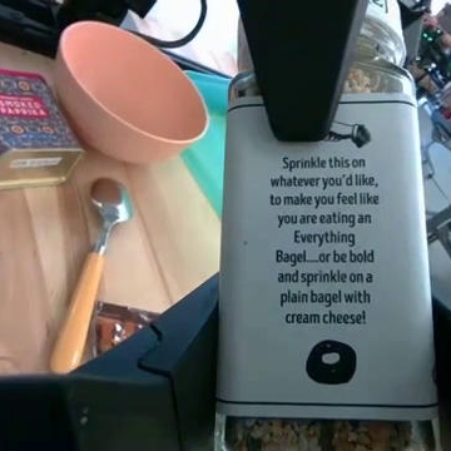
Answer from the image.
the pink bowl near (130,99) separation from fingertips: 41.2 centimetres.
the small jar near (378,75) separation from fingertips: 5.5 centimetres.
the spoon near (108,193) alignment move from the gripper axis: Left: 17.4 centimetres, down: 5.0 centimetres.
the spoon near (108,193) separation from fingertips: 31.7 centimetres.
